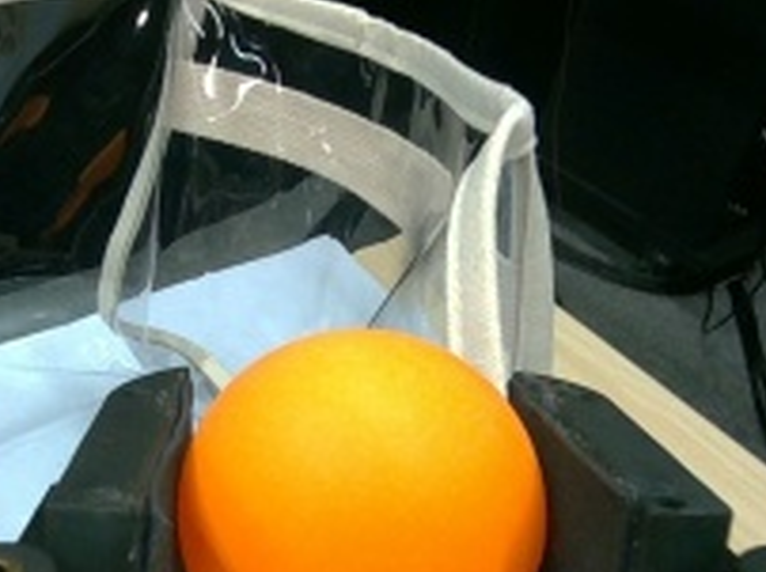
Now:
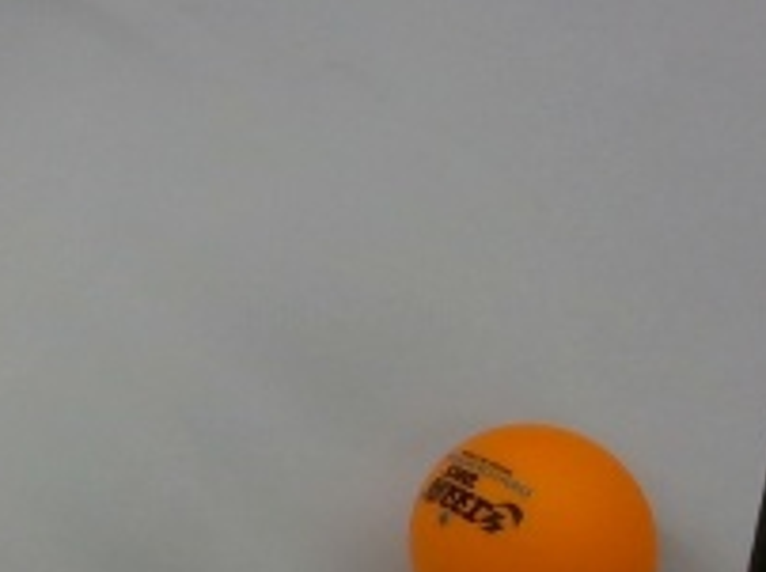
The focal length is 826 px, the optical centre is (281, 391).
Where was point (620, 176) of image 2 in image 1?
out of view
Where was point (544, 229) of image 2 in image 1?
out of view
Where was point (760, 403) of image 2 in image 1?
out of view
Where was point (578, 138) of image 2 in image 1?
out of view
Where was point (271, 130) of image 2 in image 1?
out of view
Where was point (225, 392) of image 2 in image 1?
out of view
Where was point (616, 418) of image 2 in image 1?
out of view
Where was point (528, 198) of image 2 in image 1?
out of view
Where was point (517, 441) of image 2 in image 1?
out of view
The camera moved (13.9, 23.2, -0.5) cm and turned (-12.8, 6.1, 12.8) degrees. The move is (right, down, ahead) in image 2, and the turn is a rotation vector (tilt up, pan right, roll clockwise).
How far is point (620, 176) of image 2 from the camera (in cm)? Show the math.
In image 1: out of view, so can't triangulate
Depth by eye: about 21.1 cm
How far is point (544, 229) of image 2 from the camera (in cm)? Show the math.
In image 1: out of view, so can't triangulate
Depth by eye: about 20.2 cm
